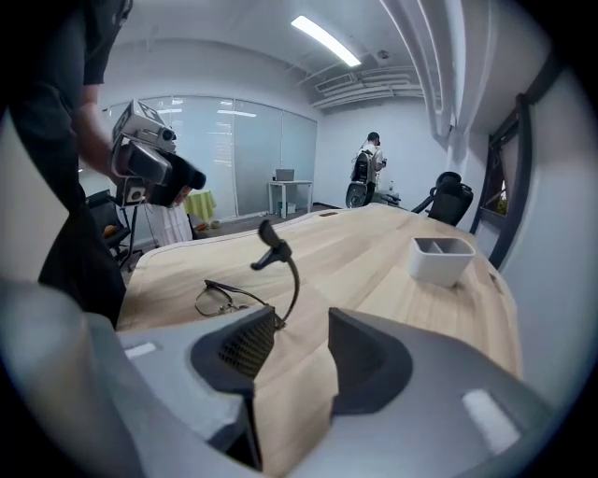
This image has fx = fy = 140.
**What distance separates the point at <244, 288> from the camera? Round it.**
It's about 0.22 metres away.

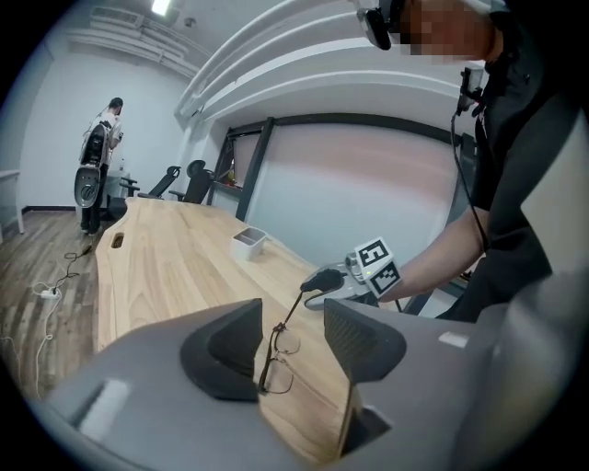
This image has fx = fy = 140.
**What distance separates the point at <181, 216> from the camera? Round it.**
It's about 0.65 metres away.

